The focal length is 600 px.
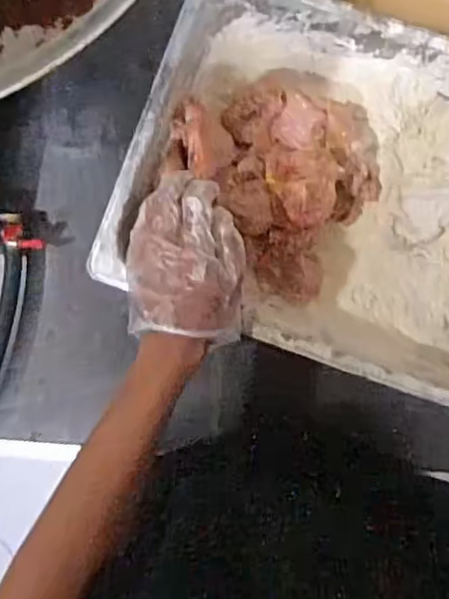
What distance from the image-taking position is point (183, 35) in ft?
1.776

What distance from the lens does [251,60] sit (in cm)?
65.6

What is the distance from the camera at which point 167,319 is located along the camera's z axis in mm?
535

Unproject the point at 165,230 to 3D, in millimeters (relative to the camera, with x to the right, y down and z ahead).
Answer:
(-50, -62, 521)

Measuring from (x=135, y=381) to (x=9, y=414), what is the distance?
0.870ft

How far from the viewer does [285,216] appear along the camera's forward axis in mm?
622

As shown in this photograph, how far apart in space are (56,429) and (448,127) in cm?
55.9

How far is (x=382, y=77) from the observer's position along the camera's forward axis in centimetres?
61.3

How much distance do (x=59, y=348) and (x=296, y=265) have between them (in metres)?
0.286

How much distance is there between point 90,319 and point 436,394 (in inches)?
14.84

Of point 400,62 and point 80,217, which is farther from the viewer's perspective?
point 80,217

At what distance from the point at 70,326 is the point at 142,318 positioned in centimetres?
20.1

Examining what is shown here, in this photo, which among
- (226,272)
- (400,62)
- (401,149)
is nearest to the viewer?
(226,272)

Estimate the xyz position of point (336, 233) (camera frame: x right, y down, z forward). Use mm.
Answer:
(131, -79, 695)

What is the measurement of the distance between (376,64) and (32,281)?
45.7 cm

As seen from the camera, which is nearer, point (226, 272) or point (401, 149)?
point (226, 272)

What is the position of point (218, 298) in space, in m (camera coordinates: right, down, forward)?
(-0.004, -0.005, 0.528)

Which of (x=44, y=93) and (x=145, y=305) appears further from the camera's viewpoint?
(x=44, y=93)

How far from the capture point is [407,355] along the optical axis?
0.652 m

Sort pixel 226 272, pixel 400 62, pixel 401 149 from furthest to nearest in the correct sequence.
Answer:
pixel 401 149, pixel 400 62, pixel 226 272

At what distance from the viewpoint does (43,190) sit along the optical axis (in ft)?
2.324

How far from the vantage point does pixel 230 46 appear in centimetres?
64.5

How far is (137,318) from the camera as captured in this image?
0.552 m
